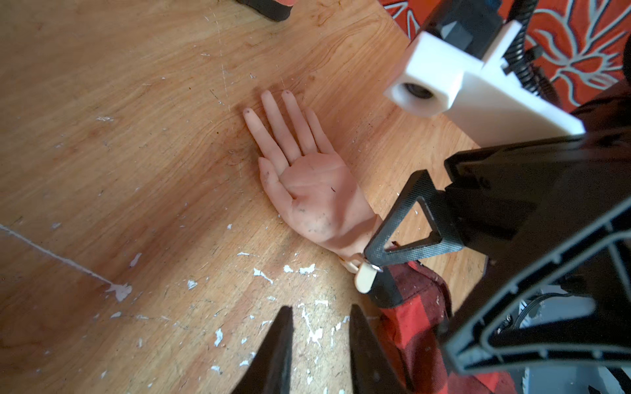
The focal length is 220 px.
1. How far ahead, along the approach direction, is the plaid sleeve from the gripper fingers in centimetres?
7.3 centimetres
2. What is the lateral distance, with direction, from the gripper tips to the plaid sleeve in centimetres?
8.1 centimetres to the right
